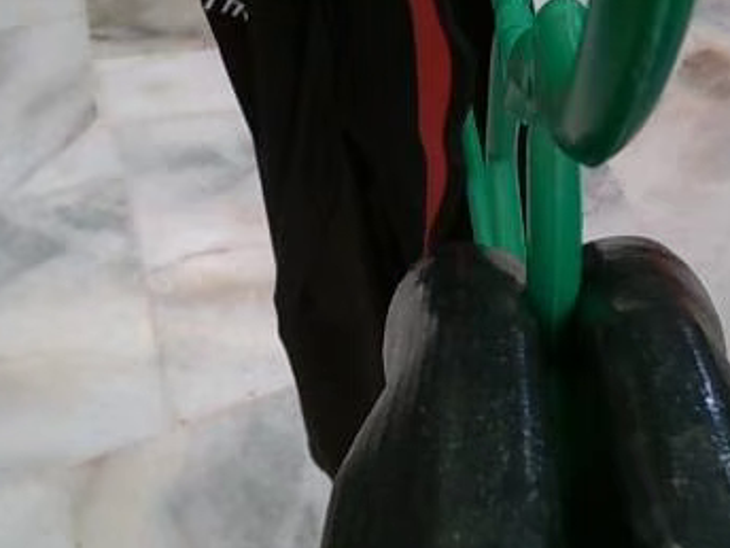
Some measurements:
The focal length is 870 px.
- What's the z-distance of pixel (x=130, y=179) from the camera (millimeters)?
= 1123
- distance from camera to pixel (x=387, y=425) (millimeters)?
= 65
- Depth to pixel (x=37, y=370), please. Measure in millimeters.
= 1001
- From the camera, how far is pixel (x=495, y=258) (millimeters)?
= 78
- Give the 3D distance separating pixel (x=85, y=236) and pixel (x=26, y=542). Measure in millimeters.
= 355
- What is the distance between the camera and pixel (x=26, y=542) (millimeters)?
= 913
